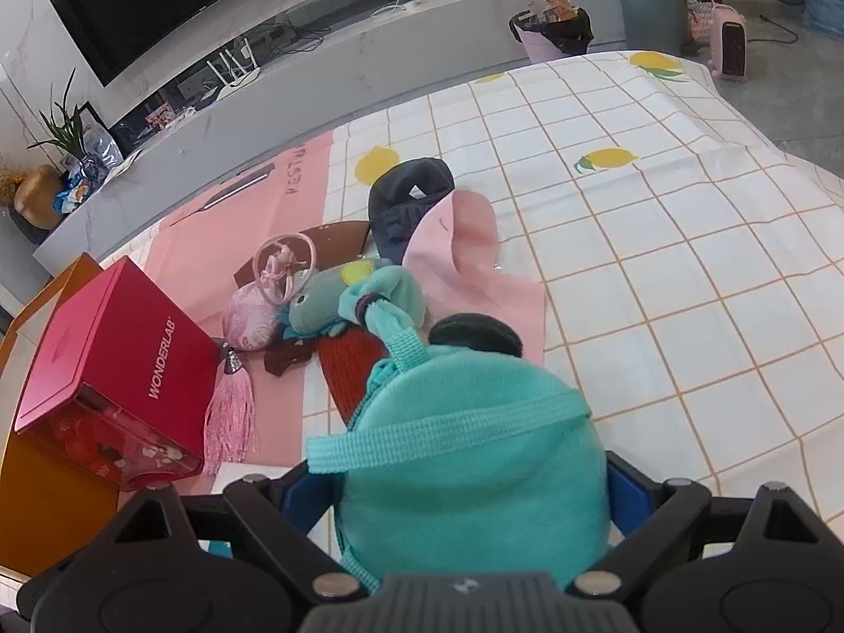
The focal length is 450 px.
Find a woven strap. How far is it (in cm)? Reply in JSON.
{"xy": [433, 436], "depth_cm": 10.2}
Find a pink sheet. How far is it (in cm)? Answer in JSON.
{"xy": [199, 249], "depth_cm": 41.9}
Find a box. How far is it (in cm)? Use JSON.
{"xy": [120, 385], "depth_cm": 20.6}
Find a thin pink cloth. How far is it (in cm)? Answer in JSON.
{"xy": [453, 246], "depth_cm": 24.9}
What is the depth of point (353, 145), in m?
0.426
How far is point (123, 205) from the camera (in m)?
1.499
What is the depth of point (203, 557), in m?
0.057
